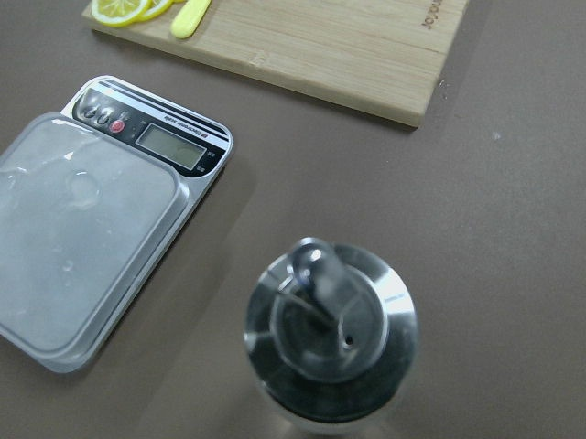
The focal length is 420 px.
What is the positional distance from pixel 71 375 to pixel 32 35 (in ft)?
1.095

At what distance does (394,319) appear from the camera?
0.120 m

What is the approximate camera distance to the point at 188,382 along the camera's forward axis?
0.906 feet

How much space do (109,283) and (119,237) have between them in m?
0.031

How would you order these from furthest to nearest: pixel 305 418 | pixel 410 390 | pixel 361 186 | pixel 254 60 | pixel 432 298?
pixel 254 60 > pixel 361 186 > pixel 432 298 > pixel 410 390 > pixel 305 418

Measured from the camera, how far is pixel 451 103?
34.0cm

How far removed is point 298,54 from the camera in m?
0.353

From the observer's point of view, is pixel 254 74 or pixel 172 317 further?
pixel 254 74

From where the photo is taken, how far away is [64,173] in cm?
30.4

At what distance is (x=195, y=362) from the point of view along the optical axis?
281 mm

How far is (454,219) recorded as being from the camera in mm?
303

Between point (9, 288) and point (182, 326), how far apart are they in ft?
0.369

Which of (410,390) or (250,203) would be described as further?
(250,203)

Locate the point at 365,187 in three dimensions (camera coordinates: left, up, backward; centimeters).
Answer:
(-5.4, 2.3, -31.9)

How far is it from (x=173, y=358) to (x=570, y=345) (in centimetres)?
25.5

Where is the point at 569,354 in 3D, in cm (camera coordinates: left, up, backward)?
(-17.1, -8.5, -26.2)

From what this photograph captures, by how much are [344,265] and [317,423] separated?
0.048 meters

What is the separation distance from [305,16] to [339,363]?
1.092 ft

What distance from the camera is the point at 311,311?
0.372 feet

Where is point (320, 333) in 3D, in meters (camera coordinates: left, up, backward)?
(-0.007, -0.031, -0.114)

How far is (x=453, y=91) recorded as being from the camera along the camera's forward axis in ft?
1.129

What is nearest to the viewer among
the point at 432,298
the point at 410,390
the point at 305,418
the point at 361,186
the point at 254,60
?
the point at 305,418
